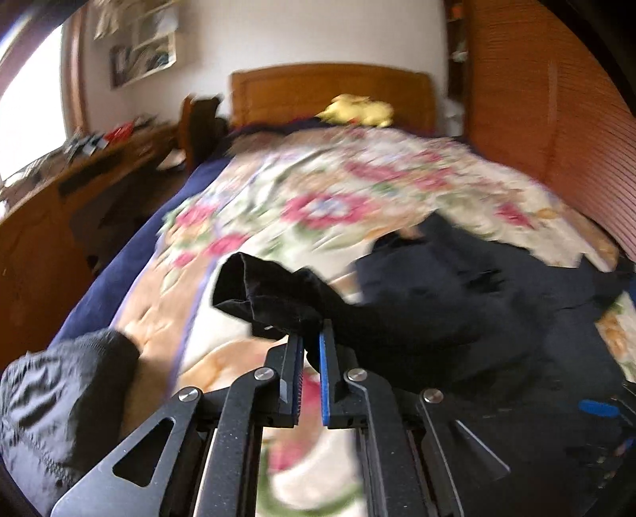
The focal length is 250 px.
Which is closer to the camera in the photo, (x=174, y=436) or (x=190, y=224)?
(x=174, y=436)

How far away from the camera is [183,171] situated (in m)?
1.085

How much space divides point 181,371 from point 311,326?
199 millimetres

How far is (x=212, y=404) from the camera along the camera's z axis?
6.6cm

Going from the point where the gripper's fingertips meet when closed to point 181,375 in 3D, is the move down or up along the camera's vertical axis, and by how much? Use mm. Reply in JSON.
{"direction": "down", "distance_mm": 79}

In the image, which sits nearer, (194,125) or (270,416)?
(270,416)

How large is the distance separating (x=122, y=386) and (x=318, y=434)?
218 millimetres

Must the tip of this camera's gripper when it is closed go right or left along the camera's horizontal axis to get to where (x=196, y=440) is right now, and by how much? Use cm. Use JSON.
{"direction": "left", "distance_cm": 3.1}

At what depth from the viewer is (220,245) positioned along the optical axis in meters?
0.416

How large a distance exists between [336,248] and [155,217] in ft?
1.551

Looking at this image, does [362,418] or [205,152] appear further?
[205,152]

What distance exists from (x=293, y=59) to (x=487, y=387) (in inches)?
72.35

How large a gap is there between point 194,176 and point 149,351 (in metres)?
0.715

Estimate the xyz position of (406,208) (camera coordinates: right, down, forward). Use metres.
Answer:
(0.202, -0.131, 0.488)

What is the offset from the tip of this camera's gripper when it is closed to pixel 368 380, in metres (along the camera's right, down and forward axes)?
(0.019, 0.002, -0.056)

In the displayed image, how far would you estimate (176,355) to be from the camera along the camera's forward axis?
24.3 centimetres

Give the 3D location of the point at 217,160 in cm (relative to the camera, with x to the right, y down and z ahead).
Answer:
(-38.9, -45.3, 89.8)

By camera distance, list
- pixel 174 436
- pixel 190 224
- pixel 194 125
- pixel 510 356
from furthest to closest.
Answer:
pixel 194 125, pixel 190 224, pixel 510 356, pixel 174 436

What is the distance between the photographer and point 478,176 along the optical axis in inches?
27.29

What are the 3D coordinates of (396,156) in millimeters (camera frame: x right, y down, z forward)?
(328, -435, 840)

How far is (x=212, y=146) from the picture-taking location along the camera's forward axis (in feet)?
3.373

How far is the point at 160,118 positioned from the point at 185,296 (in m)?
1.811

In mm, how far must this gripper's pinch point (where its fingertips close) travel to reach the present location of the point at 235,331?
169

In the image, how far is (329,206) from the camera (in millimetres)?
501

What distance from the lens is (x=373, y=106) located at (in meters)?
1.163

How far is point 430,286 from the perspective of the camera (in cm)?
28.7

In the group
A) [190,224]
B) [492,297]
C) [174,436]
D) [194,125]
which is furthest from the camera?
[194,125]
